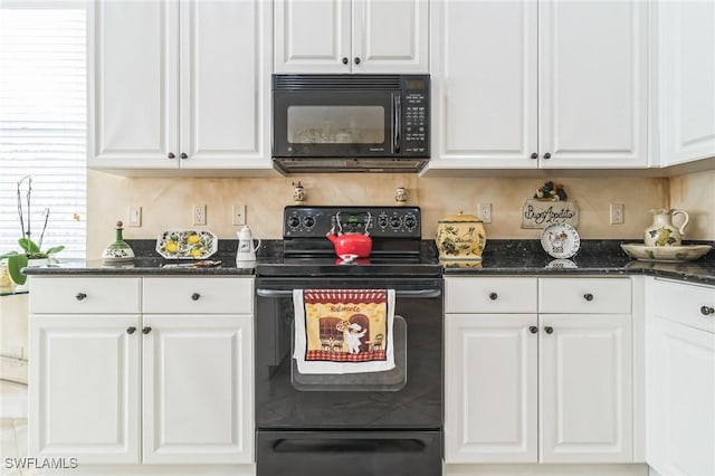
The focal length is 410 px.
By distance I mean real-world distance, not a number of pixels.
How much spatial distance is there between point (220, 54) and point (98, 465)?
185cm

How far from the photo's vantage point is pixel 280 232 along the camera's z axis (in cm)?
227

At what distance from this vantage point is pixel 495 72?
1893mm

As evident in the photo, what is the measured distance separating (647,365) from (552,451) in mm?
511

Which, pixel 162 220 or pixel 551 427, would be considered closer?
pixel 551 427

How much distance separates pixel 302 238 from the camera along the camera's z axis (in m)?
2.16

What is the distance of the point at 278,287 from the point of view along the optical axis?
1635 millimetres

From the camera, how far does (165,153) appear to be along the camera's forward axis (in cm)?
193

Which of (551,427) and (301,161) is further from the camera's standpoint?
(301,161)

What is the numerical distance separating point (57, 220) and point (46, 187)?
22 cm

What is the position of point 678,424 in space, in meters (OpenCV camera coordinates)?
(1.17, 0.68, 1.51)

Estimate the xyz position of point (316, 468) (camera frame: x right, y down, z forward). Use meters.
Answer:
(-0.16, 0.92, 1.65)

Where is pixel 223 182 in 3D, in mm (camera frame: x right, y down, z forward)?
(-735, -304, 2275)

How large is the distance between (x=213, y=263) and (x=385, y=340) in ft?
2.84

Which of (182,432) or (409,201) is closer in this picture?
(182,432)

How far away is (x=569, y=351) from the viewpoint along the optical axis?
1658mm

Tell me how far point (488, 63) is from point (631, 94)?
0.67 metres

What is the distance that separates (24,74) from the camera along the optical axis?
8.14 feet

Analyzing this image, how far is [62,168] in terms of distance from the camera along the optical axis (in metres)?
2.49

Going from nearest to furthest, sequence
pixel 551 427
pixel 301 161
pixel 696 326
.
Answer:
1. pixel 696 326
2. pixel 551 427
3. pixel 301 161

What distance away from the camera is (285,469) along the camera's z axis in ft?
5.42

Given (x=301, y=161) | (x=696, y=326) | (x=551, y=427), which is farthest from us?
(x=301, y=161)

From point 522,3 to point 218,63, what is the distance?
55.8 inches
